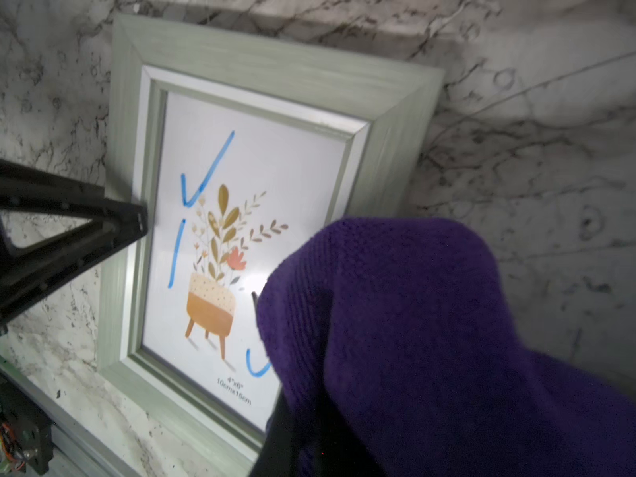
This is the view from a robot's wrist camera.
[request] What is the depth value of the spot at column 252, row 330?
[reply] About 13.5 cm
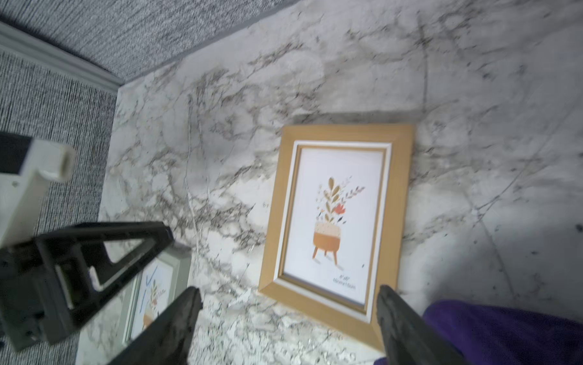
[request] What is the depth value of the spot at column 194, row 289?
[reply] About 9.0 cm
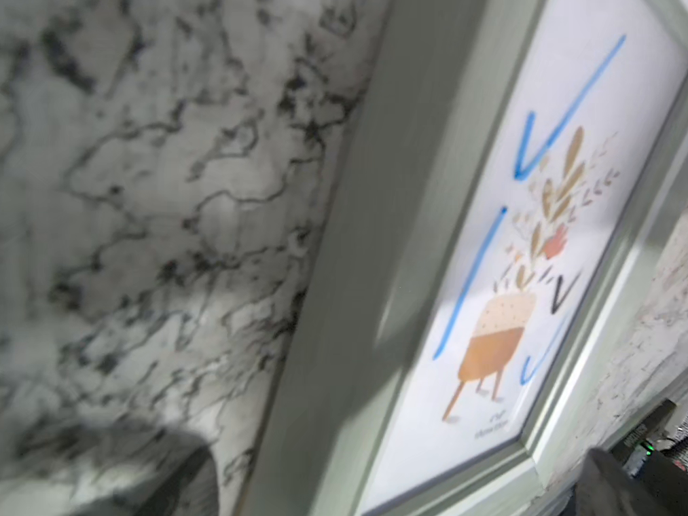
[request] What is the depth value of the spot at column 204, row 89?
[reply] About 6.4 cm
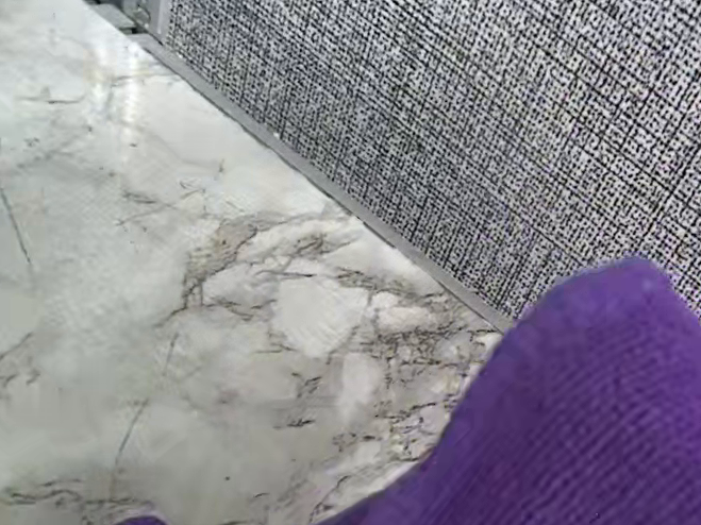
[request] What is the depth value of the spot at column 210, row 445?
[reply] About 28.4 cm
